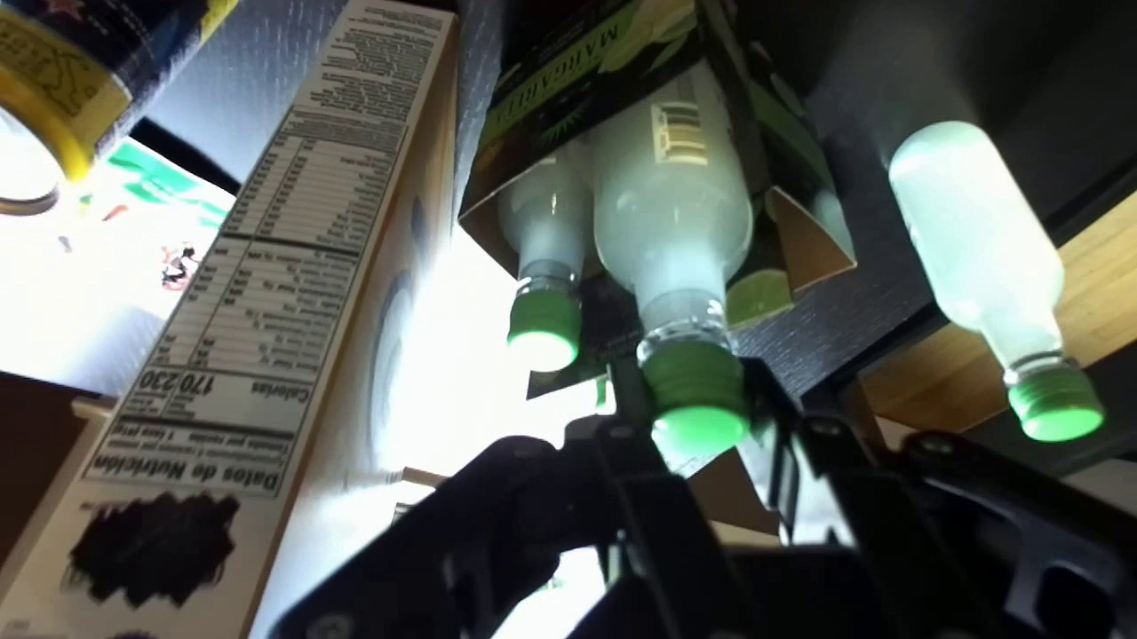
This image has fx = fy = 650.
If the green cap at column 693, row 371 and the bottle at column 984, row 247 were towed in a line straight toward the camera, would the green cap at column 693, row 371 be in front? yes
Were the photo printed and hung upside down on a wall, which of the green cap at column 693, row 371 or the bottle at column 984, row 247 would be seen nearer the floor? the bottle
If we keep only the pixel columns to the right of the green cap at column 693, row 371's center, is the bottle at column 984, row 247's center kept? yes
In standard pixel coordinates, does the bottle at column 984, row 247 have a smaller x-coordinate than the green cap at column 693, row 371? no
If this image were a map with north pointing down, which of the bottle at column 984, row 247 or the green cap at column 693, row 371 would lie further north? the green cap
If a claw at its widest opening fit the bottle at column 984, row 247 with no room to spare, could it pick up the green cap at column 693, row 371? yes
